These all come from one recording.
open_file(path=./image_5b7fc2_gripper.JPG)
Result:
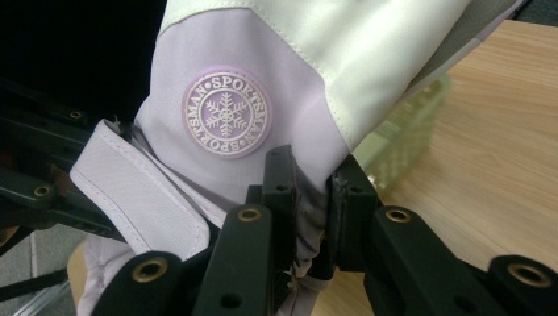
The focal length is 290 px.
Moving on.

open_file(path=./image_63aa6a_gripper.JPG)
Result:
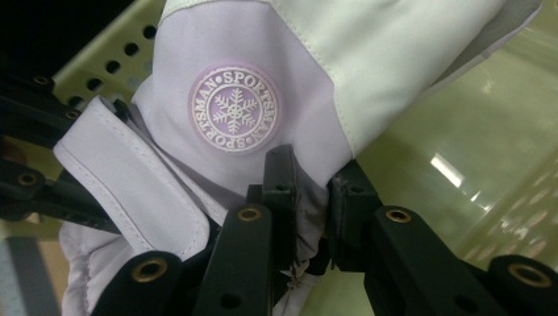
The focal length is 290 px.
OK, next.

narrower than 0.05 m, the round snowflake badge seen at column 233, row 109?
Yep
